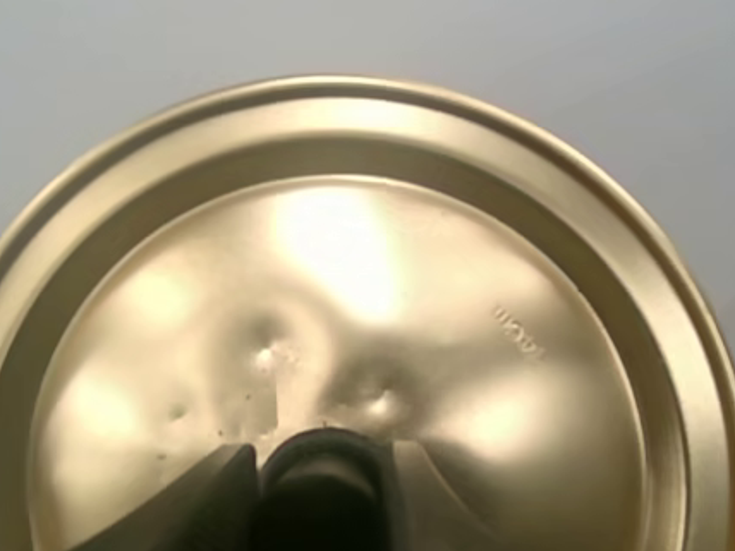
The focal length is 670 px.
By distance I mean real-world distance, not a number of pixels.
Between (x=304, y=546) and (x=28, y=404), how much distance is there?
0.074 meters

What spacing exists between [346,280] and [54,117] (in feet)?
1.062

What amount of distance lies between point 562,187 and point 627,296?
0.026 metres

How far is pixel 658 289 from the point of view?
133mm

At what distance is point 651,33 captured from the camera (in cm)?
43.2

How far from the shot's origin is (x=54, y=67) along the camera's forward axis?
15.35 inches

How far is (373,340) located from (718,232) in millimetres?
440

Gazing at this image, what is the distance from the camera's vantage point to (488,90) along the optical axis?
1.410 feet

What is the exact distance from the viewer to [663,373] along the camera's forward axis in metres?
0.134

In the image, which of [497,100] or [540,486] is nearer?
[540,486]

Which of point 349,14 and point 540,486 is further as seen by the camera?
point 349,14

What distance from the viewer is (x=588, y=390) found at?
5.49 inches

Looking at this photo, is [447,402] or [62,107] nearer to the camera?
[447,402]

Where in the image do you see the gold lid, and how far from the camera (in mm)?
(335, 369), 140 mm

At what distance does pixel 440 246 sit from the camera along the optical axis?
14.3 cm

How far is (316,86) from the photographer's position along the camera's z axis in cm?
13.9

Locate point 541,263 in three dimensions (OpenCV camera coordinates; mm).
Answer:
(38, -3, 143)

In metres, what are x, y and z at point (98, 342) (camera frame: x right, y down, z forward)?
(-0.058, 0.015, 0.147)
